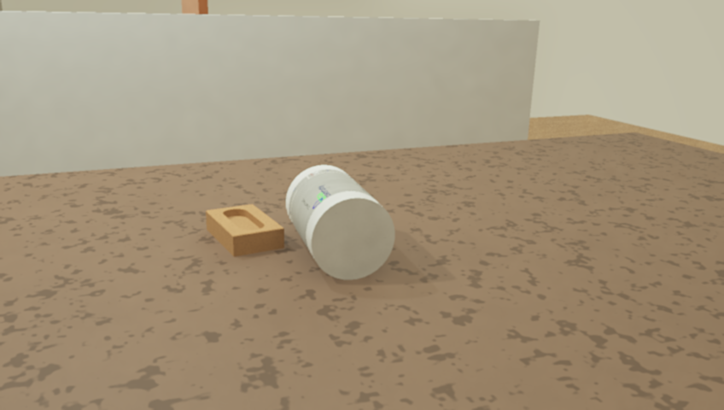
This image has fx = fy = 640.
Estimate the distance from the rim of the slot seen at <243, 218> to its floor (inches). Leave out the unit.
0.2

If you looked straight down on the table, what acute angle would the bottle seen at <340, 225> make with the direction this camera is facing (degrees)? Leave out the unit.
17

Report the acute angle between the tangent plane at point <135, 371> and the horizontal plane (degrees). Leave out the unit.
0

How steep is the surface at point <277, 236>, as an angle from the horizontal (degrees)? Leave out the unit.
90

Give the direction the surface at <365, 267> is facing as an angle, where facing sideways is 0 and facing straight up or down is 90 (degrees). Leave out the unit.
0

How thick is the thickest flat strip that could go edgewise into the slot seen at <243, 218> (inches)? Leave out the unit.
0.8

